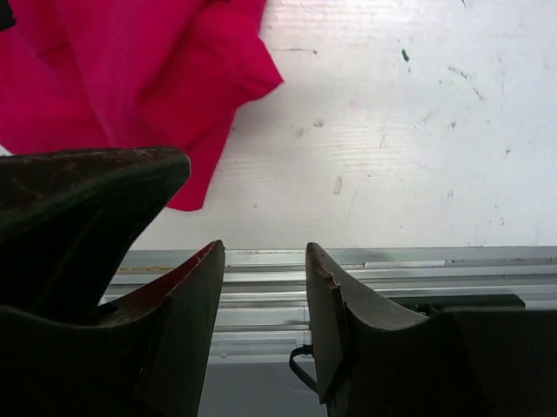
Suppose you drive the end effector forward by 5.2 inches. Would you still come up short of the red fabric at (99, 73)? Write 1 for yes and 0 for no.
0
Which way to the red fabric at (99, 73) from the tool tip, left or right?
Left.
